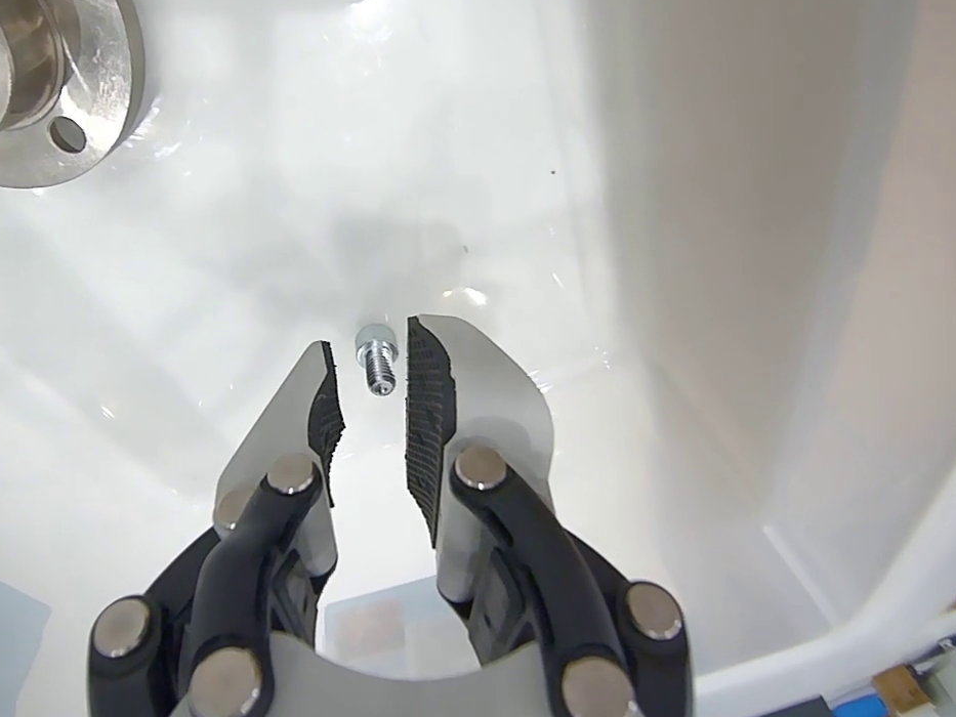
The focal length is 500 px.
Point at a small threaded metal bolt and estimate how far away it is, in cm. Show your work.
Location: (376, 344)
Edges: (373, 325), (382, 395)
Size in the image = √((382 − 373)² + (395 − 325)²) = 71 px
Actual size ≈ 2.1 cm
Depth = focal length × actual size / size in the image = 500 × 2.1 / 71 = 14.8 cm
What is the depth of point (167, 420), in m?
0.161
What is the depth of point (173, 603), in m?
0.074
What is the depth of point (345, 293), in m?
0.138
